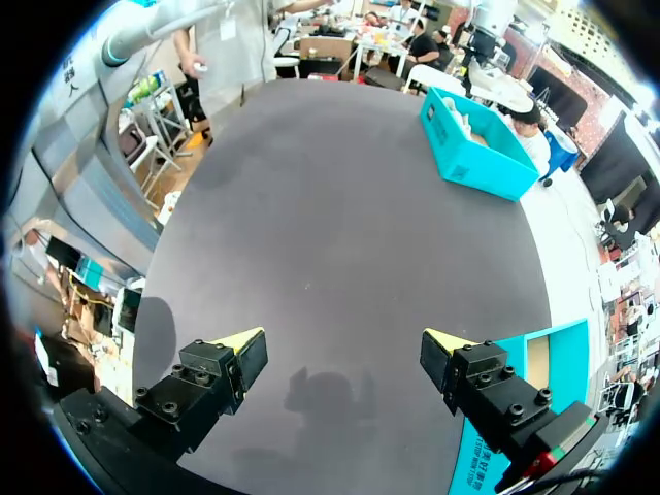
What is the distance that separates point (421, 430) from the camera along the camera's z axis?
25.7 centimetres

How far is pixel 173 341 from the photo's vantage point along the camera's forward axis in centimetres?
27.0

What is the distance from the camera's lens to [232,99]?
2.329ft

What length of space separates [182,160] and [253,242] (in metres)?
1.91

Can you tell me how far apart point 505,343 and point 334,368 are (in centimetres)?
34.6

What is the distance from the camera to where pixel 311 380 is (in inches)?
11.24

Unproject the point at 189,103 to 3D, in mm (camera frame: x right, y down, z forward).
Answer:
(-1429, -1380, 1242)

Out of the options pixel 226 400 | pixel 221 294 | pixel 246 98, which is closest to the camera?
pixel 226 400

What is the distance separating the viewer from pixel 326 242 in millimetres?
387

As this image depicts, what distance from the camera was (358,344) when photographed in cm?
31.7

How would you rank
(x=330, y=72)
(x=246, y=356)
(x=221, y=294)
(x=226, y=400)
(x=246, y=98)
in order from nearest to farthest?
1. (x=226, y=400)
2. (x=246, y=356)
3. (x=221, y=294)
4. (x=246, y=98)
5. (x=330, y=72)

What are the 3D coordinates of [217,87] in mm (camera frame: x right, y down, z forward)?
(-567, -740, 623)

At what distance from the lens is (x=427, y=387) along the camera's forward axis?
29.3 cm

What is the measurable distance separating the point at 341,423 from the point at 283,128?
2.285 ft

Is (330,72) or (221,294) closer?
(221,294)

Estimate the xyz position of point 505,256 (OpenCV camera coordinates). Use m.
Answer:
(0.395, 0.007, 0.426)

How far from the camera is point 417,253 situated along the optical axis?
399 millimetres

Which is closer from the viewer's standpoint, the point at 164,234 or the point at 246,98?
the point at 164,234

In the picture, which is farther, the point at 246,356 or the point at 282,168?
the point at 282,168

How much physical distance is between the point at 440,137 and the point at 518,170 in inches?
9.43

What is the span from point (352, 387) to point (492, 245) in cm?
43.2

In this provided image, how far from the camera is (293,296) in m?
0.34

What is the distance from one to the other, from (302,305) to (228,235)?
19.7cm
